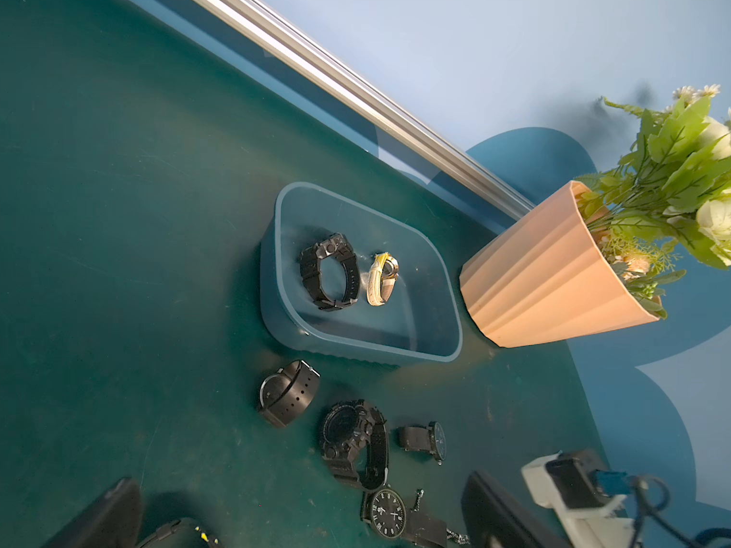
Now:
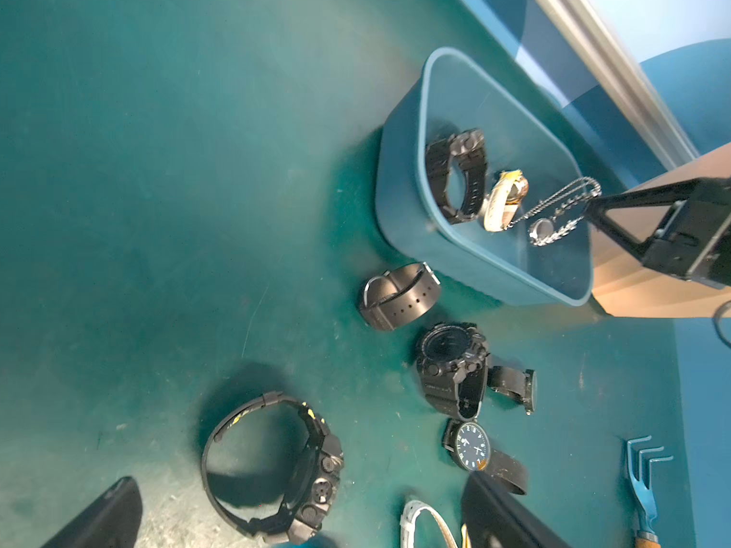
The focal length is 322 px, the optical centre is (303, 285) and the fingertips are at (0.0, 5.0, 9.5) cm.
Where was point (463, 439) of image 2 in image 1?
[379, 508]
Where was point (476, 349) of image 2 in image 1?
[363, 426]
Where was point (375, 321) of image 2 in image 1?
[270, 421]
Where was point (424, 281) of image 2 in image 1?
[300, 380]
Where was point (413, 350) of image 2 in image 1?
[316, 434]
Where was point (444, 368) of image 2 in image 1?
[339, 450]
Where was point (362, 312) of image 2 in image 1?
[260, 413]
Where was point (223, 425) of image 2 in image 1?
out of view
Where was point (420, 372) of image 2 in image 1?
[323, 455]
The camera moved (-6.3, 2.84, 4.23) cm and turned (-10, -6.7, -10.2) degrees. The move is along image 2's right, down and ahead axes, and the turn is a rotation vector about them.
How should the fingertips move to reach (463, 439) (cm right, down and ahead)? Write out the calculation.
In image 1: (379, 508)
Lens distortion: small
Without the rotation = (379, 508) rotated by (10, 6.7, 10.2) degrees = (377, 450)
Disparity in x = 377 - 463 = -86 px
Pixels from centre = 377 - 303 = 74 px
Depth = (focal length · move right - pixels from centre · move ahead) / disparity = (322 · (-6.3) - 74 · 4.23) / (-86) = (-2028.6 - 313.02) / (-86) = -2341.62 / (-86) = 27.2 cm
Right of the camera ≈ 13.5 cm
Down from the camera ≈ 12.1 cm
From the fingertips = (right, down, depth) - fingertips = (13.5, 12.1, 27.2) - (0.0, 5.0, 9.5) = (13.5, 7.1, 17.7) cm
Is that point where the fingertips would close? no
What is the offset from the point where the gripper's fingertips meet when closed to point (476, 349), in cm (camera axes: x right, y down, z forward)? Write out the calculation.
In image 1: (363, 426)
Lens distortion: small
Without the rotation = (363, 426) rotated by (10, 6.7, 10.2) degrees = (378, 377)
Disparity in x = 378 - 476 = -98 px
Pixels from centre = 378 - 303 = 75 px
Depth = (focal length · move right - pixels from centre · move ahead) / disparity = (322 · (-6.3) - 75 · 4.23) / (-98) = (-2028.6 - 317.25) / (-98) = -2345.85 / (-98) = 23.9 cm
Right of the camera ≈ 12.8 cm
Down from the camera ≈ 4.4 cm
From the fingertips = (right, down, depth) - fingertips = (12.8, 4.4, 23.9) - (0.0, 5.0, 9.5) = (12.8, -0.6, 14.4) cm
Is that point where the fingertips would close? no
